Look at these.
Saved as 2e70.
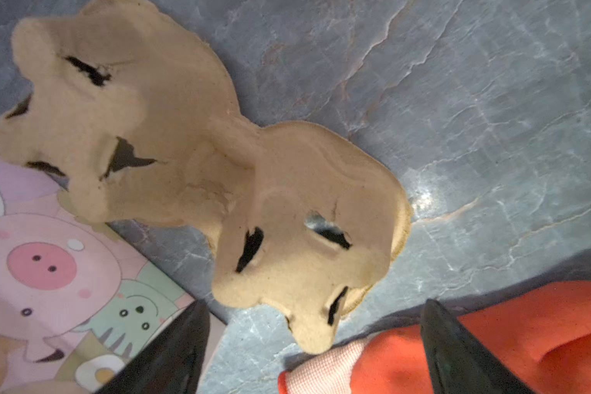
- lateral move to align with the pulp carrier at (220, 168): 5.0 cm to the left
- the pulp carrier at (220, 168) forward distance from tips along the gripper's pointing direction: 6.5 cm
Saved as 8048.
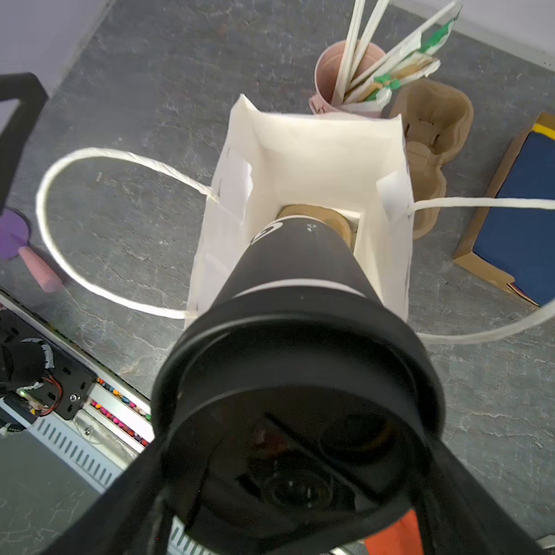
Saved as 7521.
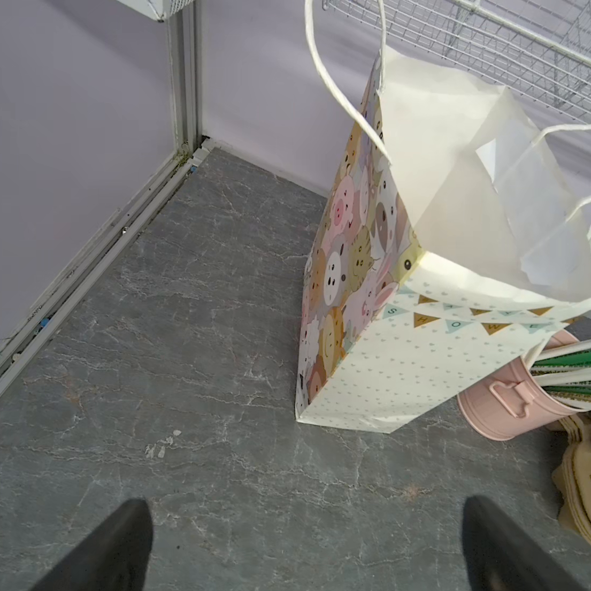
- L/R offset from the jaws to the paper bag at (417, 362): 9.2 cm to the right
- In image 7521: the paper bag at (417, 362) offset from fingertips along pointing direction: 16.7 cm
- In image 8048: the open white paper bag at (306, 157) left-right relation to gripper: right
